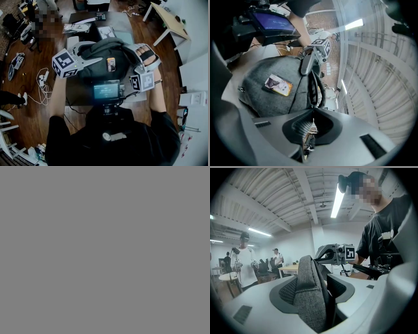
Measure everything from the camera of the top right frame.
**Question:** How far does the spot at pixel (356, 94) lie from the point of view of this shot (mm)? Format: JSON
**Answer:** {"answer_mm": 2228}

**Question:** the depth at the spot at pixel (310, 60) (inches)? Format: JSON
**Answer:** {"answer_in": 6.4}

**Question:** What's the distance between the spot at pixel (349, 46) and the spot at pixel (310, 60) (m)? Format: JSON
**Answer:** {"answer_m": 3.580}

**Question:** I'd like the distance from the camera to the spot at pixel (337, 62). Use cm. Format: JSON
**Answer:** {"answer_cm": 318.5}

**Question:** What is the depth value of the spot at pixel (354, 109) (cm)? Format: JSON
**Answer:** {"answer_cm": 223.3}

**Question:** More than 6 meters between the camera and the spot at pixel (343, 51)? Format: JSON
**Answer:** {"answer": false}

